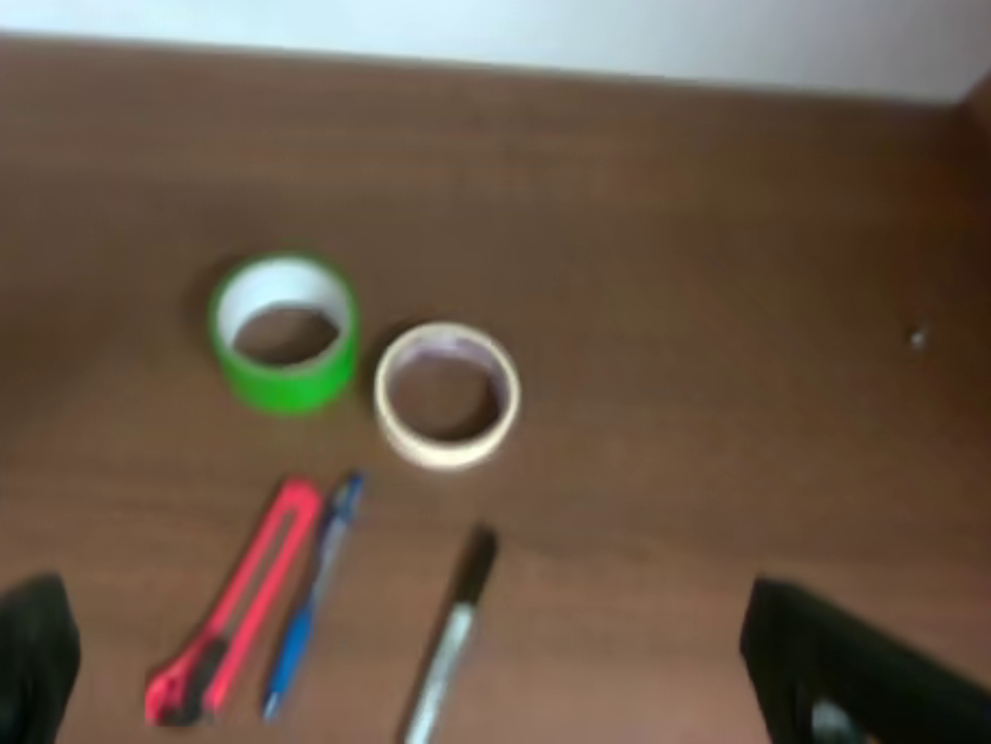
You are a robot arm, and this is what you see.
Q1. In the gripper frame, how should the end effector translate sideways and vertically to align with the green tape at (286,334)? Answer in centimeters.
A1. It's 9 centimeters left and 12 centimeters down.

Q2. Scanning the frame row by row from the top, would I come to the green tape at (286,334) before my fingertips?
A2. Yes.

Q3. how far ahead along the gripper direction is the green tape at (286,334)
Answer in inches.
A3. 15 inches.

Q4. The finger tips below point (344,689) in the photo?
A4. No.

